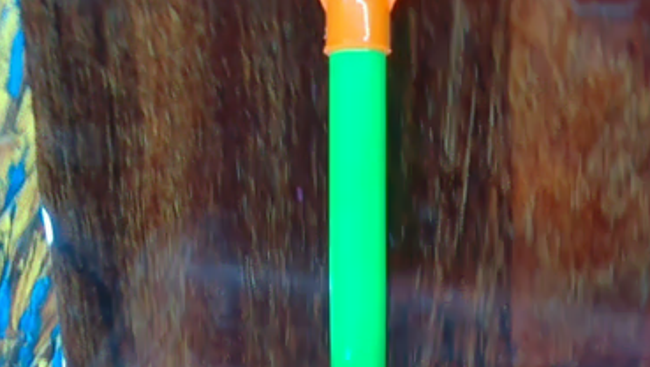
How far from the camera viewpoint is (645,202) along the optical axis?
1.048 feet

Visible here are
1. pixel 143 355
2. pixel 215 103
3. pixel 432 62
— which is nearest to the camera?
pixel 432 62

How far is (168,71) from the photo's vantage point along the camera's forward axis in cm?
33.4

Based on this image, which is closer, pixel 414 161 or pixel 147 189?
pixel 414 161

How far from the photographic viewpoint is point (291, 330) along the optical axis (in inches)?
14.67

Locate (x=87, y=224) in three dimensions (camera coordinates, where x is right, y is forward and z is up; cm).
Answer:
(-10.8, 36.9, -1.9)

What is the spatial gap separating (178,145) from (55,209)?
0.07 m

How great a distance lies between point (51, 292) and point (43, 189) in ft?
0.18

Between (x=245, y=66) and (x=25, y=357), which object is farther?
(x=25, y=357)

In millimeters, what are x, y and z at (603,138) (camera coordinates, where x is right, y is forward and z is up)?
(111, 313, 18)

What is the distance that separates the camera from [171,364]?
392 millimetres

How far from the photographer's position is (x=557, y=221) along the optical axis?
0.33m

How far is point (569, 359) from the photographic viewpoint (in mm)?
353

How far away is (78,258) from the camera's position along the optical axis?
1.239ft

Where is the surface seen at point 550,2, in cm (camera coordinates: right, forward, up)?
(8.5, 29.7, 6.8)

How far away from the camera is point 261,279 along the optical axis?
364 mm

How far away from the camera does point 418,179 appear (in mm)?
333

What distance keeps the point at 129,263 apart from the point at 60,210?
0.04 meters

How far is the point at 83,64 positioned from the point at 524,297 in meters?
0.21

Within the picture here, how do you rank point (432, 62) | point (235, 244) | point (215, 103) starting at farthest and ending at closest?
point (235, 244)
point (215, 103)
point (432, 62)

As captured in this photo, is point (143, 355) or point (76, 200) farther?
point (143, 355)

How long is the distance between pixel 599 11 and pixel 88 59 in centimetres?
20.5

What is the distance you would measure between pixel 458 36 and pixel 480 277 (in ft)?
0.35
